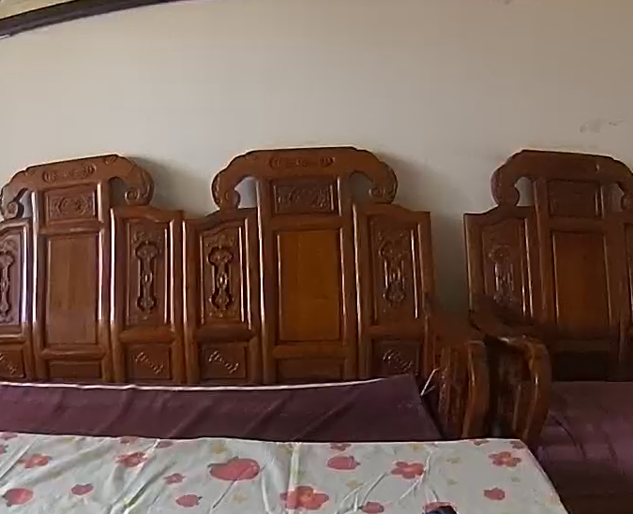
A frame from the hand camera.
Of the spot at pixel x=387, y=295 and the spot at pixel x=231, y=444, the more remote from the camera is the spot at pixel x=387, y=295.
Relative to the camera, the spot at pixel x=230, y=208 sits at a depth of 164 centimeters.
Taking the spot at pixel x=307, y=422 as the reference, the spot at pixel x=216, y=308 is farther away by 33 centimeters.
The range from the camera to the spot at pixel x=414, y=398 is 141 centimeters.
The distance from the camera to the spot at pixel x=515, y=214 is 161 centimeters.
